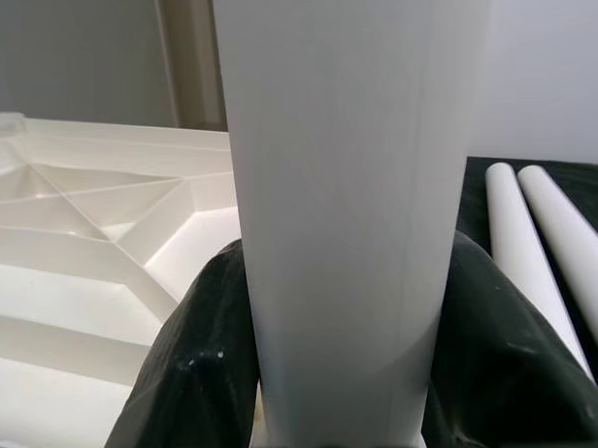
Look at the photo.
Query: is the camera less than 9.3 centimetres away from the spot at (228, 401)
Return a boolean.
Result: True
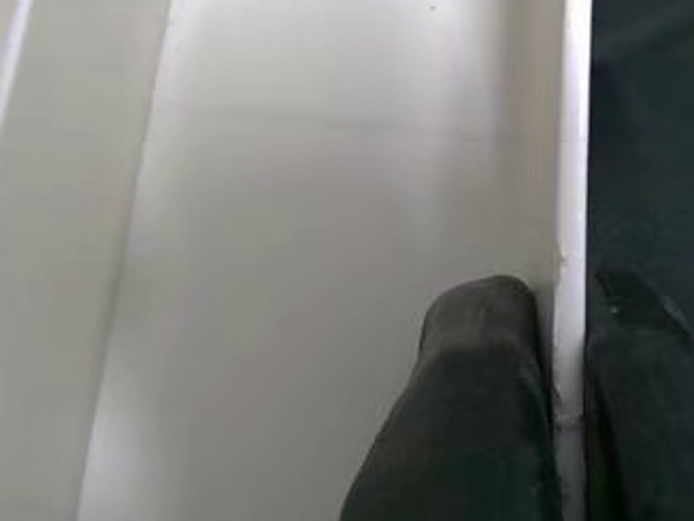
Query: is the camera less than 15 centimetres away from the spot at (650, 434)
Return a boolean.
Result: True
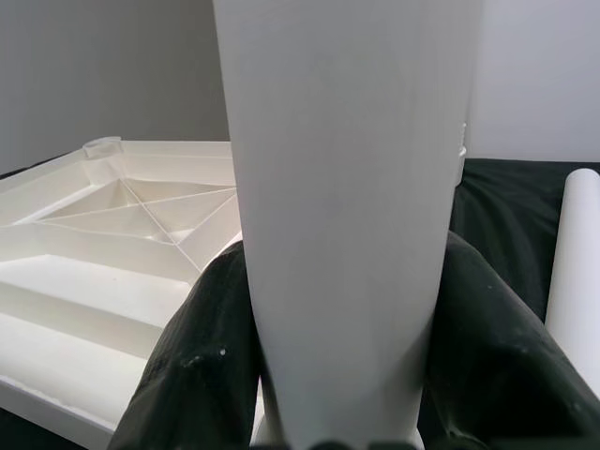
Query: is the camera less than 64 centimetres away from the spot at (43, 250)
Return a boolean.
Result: True
